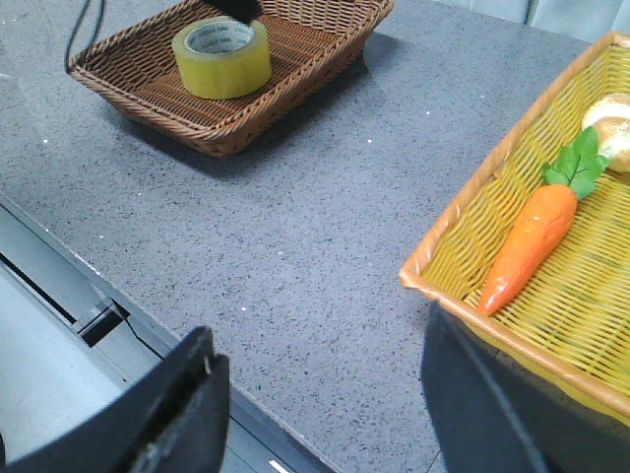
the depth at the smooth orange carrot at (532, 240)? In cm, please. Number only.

37.9

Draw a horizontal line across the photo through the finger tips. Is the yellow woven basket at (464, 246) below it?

no

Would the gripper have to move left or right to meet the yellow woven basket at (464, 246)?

right

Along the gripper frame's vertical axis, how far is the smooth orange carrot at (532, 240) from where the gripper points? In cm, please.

7.4 down

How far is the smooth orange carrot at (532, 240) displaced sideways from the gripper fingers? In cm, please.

16.6 to the right

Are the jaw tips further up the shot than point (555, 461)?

yes

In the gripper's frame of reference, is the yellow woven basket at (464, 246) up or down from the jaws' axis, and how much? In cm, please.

7.4 down

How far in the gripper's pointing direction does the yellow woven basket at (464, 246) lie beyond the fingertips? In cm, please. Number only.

24.3

